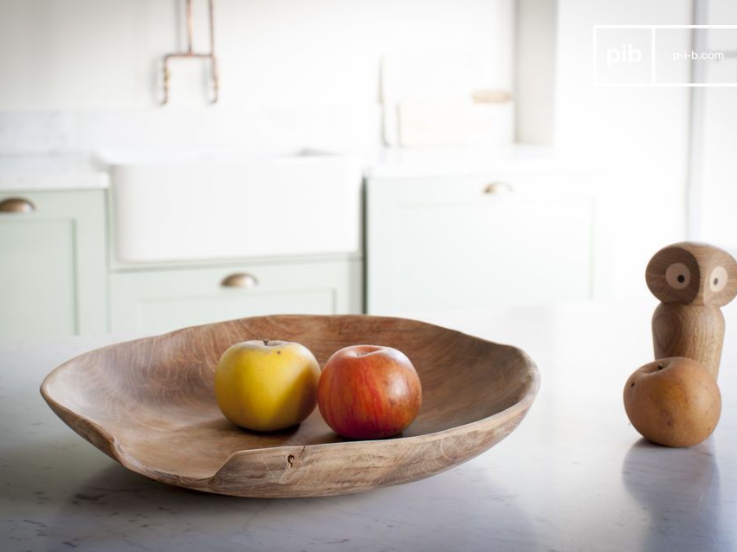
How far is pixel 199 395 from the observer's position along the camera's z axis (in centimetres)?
94

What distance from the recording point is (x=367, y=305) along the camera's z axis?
274cm

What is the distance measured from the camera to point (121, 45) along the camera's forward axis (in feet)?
10.1

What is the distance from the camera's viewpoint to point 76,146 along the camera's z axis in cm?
307

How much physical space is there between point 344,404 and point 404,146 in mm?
2592

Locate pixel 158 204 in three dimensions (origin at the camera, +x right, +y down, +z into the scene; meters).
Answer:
(-0.54, -0.18, 2.52)

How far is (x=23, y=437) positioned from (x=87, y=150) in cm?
234

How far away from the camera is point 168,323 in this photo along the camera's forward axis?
261 centimetres

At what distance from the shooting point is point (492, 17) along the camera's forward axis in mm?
3447

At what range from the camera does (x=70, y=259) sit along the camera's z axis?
8.25ft

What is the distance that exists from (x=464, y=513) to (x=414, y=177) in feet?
6.77

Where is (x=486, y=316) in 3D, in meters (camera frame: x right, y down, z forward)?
(0.16, 0.06, 1.36)

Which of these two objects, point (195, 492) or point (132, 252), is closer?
point (195, 492)

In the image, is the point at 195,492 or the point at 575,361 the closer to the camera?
the point at 195,492

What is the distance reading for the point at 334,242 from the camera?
268cm

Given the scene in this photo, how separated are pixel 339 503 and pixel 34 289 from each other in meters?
1.98

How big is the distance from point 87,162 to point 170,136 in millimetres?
402

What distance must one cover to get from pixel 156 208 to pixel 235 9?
0.96 meters

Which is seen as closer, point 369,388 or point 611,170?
point 369,388

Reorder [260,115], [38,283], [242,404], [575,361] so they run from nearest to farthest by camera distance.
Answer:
[242,404] < [575,361] < [38,283] < [260,115]

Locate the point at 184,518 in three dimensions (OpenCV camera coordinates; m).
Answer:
(-0.13, 0.17, 0.69)

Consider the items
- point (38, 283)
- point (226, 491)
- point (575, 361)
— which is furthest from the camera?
point (38, 283)

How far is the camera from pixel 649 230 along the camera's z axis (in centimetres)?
348
